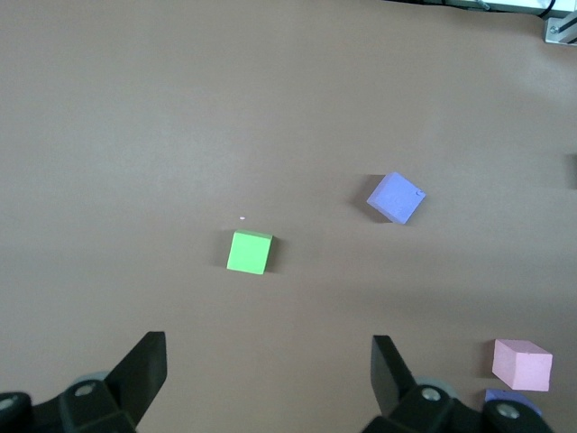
To approach the green cube at (251, 245) from the side facing the purple block at (496, 392), do I come in from the right or left, in the camera view?

Right.

In an upside-down mirrored copy of this picture, flipped only top to bottom, which half holds the purple block at (496, 392): left or right?

Right.

After flipping this image so top swaps with bottom, is the light-blue cube at (395, 198) on the right or left?

Right.

If the pink block at (521, 364) were pushed directly away from the green cube at (251, 245), would it move to the left or right in the image?

Right.

Assuming x increases rightward, does the light-blue cube at (395, 198) have a smaller x-coordinate than the image's centre pixel?

No.

